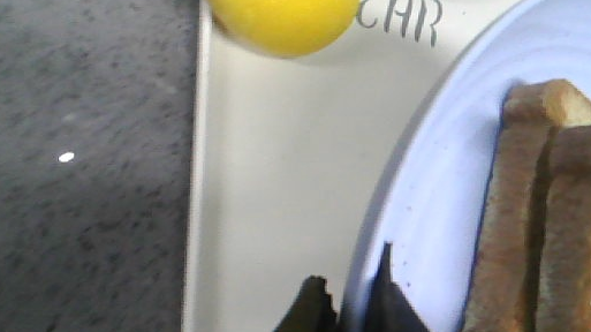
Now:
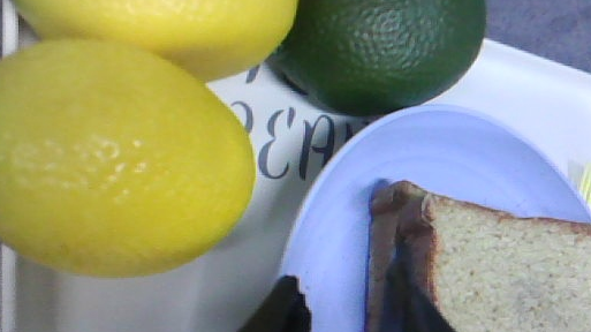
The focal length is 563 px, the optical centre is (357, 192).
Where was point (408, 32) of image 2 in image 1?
out of view
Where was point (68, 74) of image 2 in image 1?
out of view
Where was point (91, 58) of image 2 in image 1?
out of view
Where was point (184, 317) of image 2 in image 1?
[300, 104]
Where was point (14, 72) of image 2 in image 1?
out of view
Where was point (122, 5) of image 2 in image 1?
out of view
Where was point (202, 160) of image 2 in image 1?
out of view
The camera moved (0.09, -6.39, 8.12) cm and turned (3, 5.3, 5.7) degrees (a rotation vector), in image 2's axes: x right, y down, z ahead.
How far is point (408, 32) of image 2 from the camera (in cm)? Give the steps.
Same point in image 1: out of view, so can't triangulate
Estimated depth ≈ 20.2 cm
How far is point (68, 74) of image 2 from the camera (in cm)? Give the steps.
Same point in image 1: out of view, so can't triangulate
Estimated depth ≈ 12.3 cm
